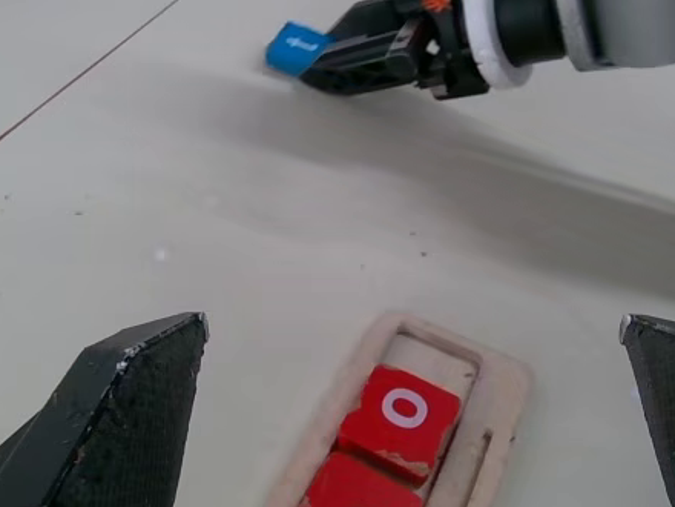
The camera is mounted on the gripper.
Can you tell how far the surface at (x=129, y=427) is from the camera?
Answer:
Maybe 7.3 cm.
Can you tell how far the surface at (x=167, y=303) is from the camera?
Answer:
Maybe 22.4 cm.
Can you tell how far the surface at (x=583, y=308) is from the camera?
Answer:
Maybe 23.7 cm.
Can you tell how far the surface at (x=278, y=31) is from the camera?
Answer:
Maybe 35.7 cm.
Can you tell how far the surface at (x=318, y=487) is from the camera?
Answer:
Maybe 17.0 cm.
